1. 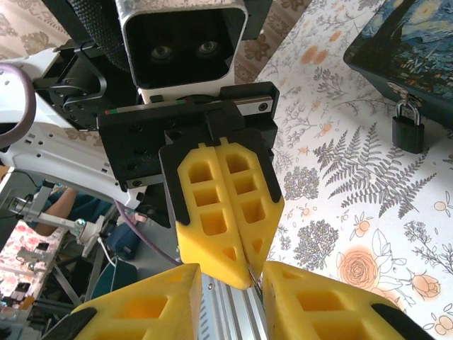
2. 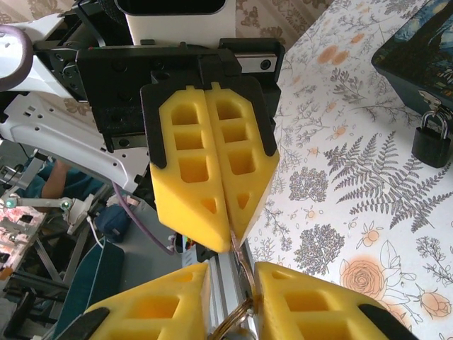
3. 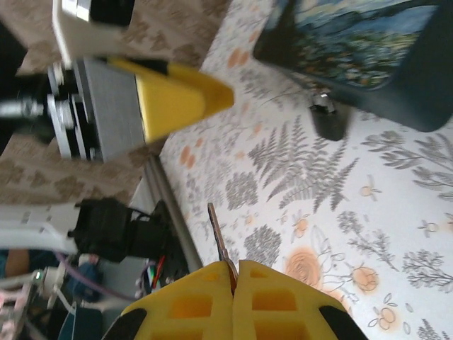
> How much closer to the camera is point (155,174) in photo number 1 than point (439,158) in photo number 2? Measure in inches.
3 inches.
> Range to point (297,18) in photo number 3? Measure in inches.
9 inches.
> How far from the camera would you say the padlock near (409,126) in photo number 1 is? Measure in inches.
10 inches.
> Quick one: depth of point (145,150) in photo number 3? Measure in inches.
29 inches.
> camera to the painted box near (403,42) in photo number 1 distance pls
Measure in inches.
9 inches.
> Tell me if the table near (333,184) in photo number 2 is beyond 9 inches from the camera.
Yep.
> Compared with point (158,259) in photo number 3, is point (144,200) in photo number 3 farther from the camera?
Yep.
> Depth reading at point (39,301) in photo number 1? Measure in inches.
113 inches.
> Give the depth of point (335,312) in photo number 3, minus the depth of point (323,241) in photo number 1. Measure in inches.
-10 inches.
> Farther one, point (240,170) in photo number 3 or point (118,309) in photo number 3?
Point (118,309) in photo number 3.
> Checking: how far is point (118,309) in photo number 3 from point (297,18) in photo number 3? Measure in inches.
25 inches.
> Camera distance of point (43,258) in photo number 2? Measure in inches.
130 inches.
